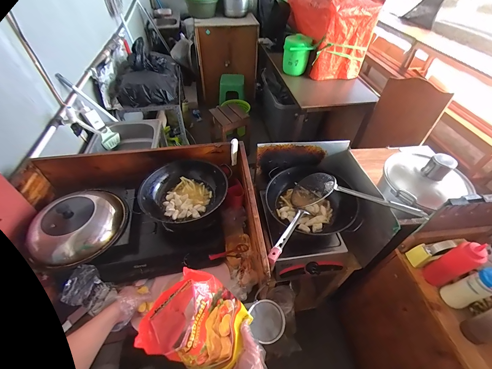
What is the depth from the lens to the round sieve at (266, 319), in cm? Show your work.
Edge pixels: (266, 299), (266, 344)
Physical span parallel to the image plane ≈ 14.0 cm
Apparent span = 344 - 299 = 45 px
Focal length ≈ 230 px
Distance = focal length · physical span / apparent span = 230 · 14.0 / 45 = 71.6 cm
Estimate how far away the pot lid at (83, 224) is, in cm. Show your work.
Edge pixels: (25, 244), (129, 211)
Physical span parallel to the image plane ≈ 37.9 cm
Apparent span = √((129 - 25)² + (244 - 211)²) = 109 px
Distance = focal length · physical span / apparent span = 230 · 37.9 / 109 = 80.0 cm
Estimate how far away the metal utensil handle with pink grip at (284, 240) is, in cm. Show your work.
Edge pixels: (304, 210), (269, 262)
Physical span parallel to the image plane ≈ 20.7 cm
Apparent span = √((304 - 269)² + (262 - 210)²) = 63 px
Distance = focal length · physical span / apparent span = 230 · 20.7 / 63 = 75.6 cm
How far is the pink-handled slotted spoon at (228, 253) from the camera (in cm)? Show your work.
Edge pixels: (210, 260), (248, 246)
Physical span parallel to the image plane ≈ 15.2 cm
Apparent span = √((248 - 210)² + (260 - 246)²) = 40 px
Distance = focal length · physical span / apparent span = 230 · 15.2 / 40 = 87.4 cm
